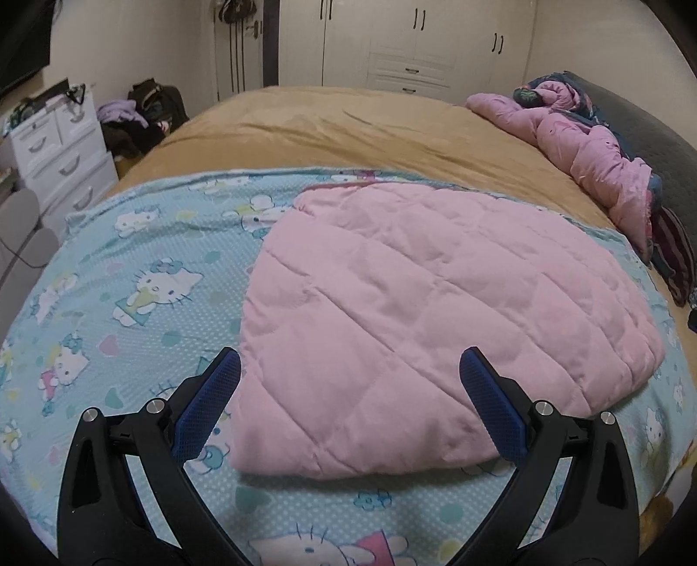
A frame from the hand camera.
[request] How far does the cat sheet located at x=130, y=283 lie from the point of view of this shot in mm?
[reply] Roughly 266 mm.
[request] Please tell me the depth of pixel x=384, y=82 as seen from the camera. Answer in mm.
[reply] Roughly 1960 mm.
[request] For this image, determine the depth of the pink quilt located at x=417, y=314. Answer in mm.
[reply] Roughly 179 mm.
[request] Depth reading at the cartoon-cat sheet located at x=130, y=304 in mm?
[reply] Roughly 246 mm.
[request] Is pixel x=541, y=275 in front of pixel x=353, y=417, as seen from the camera?
[reply] No.
